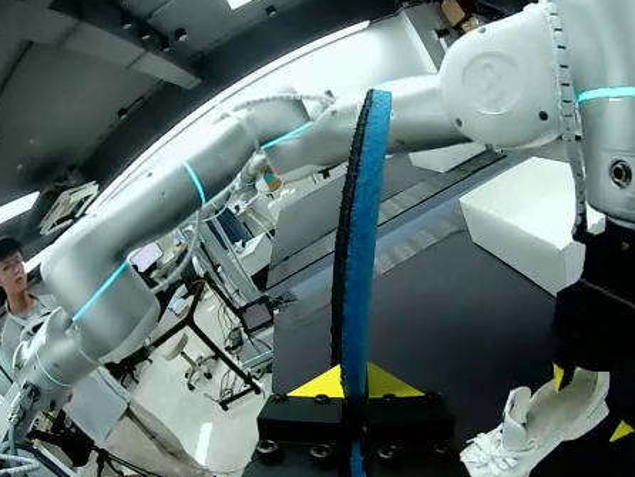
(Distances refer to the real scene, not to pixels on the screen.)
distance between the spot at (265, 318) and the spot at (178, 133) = 384 cm
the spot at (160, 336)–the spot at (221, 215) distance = 216 cm
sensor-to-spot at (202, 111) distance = 426 cm
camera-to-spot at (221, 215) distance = 359 cm
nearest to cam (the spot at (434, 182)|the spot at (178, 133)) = the spot at (434, 182)
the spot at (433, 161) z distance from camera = 144 cm
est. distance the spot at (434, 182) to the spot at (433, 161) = 18 cm
